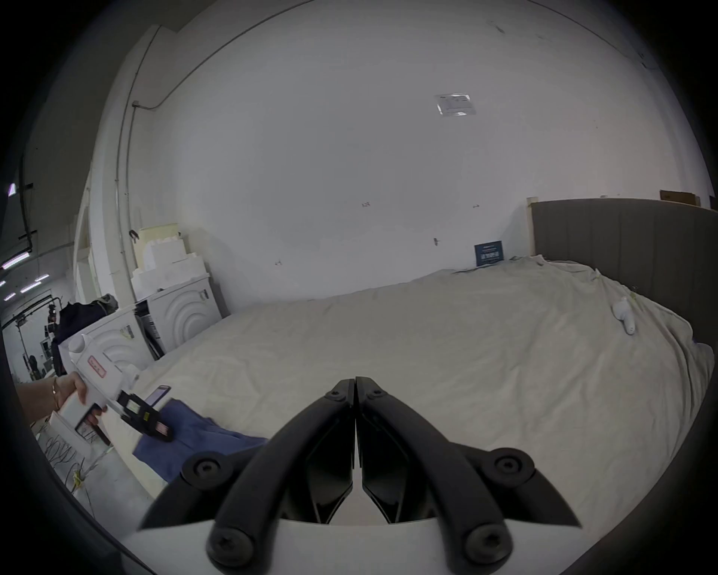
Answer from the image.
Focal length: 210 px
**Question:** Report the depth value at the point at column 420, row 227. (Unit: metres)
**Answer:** 1.103m

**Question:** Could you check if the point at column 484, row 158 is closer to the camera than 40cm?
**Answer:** no

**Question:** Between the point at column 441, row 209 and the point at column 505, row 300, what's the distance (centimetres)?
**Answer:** 66.2cm

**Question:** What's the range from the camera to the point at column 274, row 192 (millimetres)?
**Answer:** 1188mm

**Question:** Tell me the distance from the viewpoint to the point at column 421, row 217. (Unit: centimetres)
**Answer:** 108.8cm

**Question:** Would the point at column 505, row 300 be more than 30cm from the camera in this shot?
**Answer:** yes

